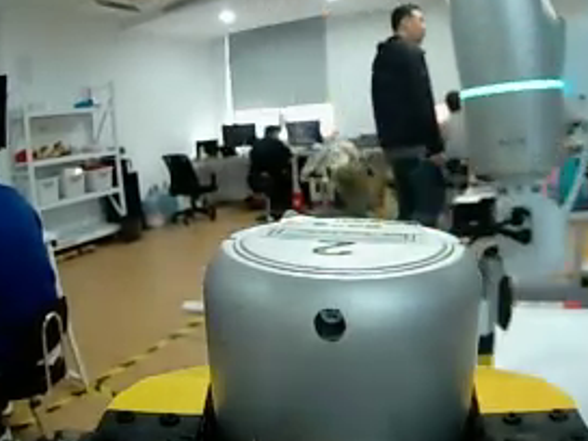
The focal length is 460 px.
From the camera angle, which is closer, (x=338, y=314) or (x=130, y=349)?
(x=338, y=314)

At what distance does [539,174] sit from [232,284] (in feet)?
1.177

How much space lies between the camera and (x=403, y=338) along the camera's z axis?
0.232 feet

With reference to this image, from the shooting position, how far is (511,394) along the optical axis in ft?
0.274

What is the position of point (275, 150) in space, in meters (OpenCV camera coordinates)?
(-0.219, -0.812, 5.287)

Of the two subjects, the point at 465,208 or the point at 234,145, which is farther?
the point at 234,145

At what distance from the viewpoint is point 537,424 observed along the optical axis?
72 mm

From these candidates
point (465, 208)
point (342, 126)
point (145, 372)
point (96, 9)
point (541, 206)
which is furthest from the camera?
point (342, 126)

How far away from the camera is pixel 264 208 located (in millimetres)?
5953

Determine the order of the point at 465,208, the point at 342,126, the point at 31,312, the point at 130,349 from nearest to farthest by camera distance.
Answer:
1. the point at 465,208
2. the point at 31,312
3. the point at 130,349
4. the point at 342,126

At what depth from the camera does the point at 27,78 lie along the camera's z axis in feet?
13.381

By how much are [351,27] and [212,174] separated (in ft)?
8.211

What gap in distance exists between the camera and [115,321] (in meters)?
2.738

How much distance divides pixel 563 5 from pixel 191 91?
4.599 meters

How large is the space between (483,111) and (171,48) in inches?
222.00

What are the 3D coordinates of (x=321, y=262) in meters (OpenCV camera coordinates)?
(0.004, 0.007, 0.077)

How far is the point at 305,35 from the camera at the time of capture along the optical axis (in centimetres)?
523.0

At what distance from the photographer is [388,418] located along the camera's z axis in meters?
0.072

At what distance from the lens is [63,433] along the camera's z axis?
60.71 inches

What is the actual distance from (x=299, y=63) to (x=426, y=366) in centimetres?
560.8

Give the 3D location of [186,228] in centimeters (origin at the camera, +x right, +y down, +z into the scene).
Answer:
(-124.8, 10.2, 524.8)

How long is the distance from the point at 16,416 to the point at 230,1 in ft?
13.985

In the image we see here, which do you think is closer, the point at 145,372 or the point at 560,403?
the point at 560,403
